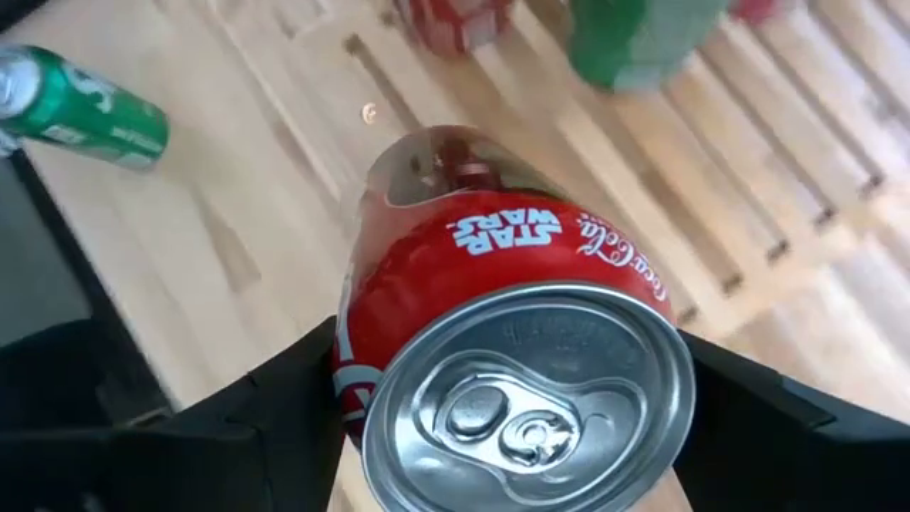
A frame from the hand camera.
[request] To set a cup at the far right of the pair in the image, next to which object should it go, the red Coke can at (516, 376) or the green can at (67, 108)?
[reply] the red Coke can
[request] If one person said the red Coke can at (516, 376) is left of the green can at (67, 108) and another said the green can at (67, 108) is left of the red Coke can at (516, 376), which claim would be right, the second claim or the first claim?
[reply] the second claim
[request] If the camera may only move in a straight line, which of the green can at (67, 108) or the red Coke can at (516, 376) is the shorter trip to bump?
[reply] the red Coke can
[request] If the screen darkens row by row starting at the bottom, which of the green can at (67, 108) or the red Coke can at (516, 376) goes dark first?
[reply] the red Coke can
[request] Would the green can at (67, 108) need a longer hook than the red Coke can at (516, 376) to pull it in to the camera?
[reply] yes
